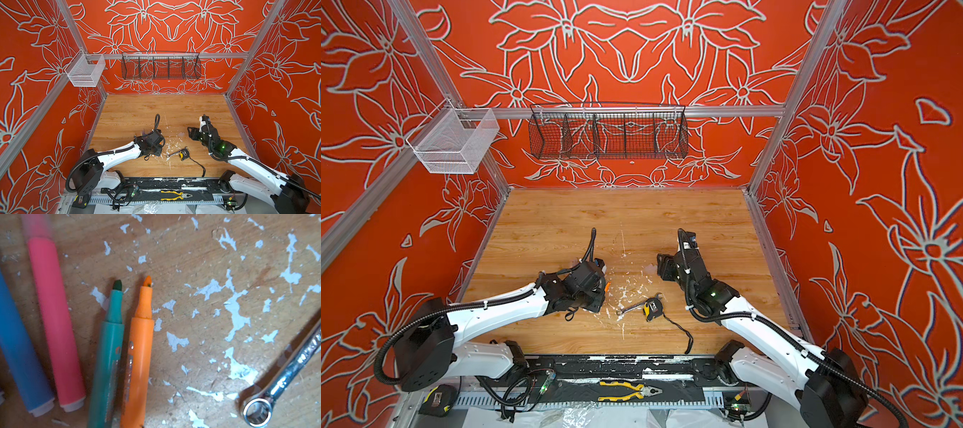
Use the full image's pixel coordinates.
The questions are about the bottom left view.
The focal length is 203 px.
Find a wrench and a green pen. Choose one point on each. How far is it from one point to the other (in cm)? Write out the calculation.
Wrench: pixel (311, 338), depth ≈ 15.2 cm
Green pen: pixel (104, 389), depth ≈ 12.6 cm
Difference across the image ≈ 15.0 cm
Depth difference = 15.2 - 12.6 = 2.6 cm
Total distance = √(difference across the image² + depth difference²) = √(15.0² + 2.6²) = 15.2 cm
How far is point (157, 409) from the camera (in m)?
0.144
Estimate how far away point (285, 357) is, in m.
0.157
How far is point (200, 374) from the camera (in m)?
0.148
